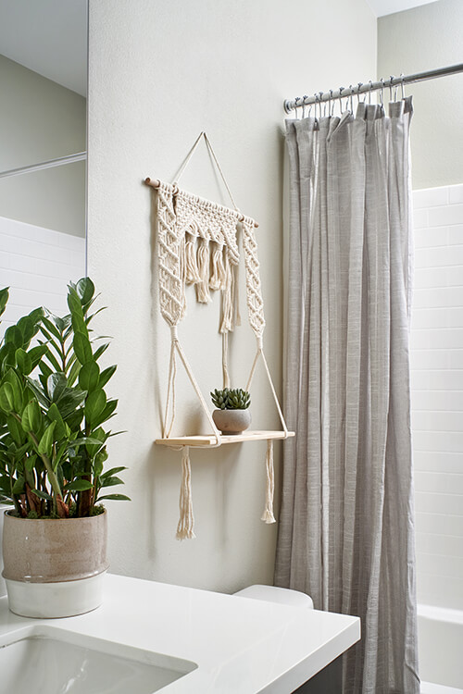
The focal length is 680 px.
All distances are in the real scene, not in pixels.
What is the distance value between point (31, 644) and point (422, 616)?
205 centimetres

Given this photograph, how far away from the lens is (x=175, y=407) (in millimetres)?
1745

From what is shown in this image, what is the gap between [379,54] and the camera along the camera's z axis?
322cm

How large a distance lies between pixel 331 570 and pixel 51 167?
1.52m

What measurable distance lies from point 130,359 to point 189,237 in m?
0.41

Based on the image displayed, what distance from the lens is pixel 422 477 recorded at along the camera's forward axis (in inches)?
112

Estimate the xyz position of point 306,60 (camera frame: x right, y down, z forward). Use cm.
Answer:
(28, -107, 254)

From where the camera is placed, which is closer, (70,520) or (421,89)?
(70,520)

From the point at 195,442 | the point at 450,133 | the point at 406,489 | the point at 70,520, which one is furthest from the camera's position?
the point at 450,133

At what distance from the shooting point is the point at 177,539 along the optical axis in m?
1.69

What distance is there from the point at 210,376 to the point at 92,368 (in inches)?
34.4

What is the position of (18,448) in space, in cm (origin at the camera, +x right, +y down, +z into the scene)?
(-33, 16, 105)

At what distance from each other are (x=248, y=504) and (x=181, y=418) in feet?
1.59

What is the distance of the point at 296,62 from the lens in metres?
2.47

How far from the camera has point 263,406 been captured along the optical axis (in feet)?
7.25

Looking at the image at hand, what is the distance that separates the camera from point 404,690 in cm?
207

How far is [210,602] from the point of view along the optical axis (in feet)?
3.60

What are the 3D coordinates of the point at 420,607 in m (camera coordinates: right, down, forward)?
(0.76, 1.05, 2.75)

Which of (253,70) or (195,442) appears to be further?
(253,70)

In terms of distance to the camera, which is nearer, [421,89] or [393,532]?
[393,532]

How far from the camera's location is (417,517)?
9.34ft

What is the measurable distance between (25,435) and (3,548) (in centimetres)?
18

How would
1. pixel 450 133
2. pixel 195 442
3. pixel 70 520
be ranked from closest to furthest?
pixel 70 520 → pixel 195 442 → pixel 450 133
